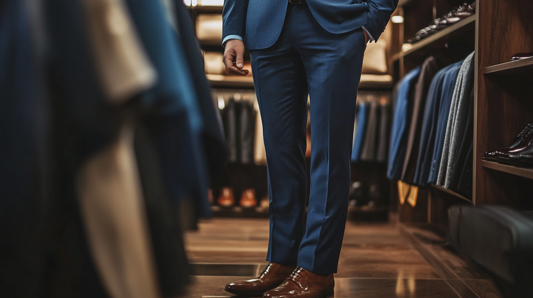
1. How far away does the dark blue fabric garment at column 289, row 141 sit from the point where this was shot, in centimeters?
Around 234.2 centimeters.
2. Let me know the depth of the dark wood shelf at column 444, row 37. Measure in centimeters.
Around 290.5 centimeters.
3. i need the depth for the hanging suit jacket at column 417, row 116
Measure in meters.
Around 3.097 meters.
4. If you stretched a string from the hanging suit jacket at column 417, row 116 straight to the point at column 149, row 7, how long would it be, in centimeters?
Around 198.7 centimeters.
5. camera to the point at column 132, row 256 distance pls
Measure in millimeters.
Around 1411 millimeters.
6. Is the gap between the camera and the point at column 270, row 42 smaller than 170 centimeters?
No.
